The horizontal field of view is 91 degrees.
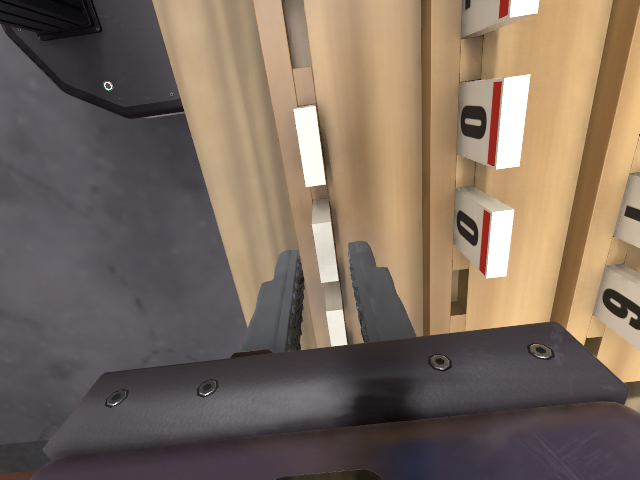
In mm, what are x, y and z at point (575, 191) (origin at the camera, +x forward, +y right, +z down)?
(186, 151, -29)

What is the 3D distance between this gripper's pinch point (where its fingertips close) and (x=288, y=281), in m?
0.04

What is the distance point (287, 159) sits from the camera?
0.630 ft

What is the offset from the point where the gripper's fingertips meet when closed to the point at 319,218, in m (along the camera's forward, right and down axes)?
(0.007, -0.003, -0.023)

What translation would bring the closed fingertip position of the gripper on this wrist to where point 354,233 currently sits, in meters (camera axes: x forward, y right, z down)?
(0.049, 0.020, -0.016)

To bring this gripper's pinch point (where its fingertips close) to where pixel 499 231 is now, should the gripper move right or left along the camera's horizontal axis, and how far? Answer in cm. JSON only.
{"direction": "right", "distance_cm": 8.3}

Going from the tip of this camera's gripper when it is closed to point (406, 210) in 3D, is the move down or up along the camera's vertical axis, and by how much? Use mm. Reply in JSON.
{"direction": "up", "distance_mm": 31}

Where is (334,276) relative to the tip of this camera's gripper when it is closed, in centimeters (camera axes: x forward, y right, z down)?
(1.4, 0.5, 0.9)

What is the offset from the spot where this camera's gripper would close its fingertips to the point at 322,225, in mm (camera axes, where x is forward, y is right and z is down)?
(1, -2, -19)

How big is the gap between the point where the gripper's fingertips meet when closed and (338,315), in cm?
4.2

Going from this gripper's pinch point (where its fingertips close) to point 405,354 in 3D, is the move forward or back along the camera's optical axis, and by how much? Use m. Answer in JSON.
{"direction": "back", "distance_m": 0.094}

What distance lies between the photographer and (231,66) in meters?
0.19

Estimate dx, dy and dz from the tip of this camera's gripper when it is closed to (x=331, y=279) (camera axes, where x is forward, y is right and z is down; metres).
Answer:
(0.015, 0.004, 0.011)

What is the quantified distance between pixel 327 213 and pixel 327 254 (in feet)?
0.08

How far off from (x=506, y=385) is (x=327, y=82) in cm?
16.6

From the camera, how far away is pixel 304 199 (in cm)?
20.2

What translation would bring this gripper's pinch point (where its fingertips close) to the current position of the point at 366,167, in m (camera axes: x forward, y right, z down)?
(0.031, 0.026, -0.056)

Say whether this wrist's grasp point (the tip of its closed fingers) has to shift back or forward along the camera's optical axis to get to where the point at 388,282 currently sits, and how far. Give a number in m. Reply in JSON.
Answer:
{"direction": "back", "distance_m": 0.044}

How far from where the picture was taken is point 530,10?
11.5 cm
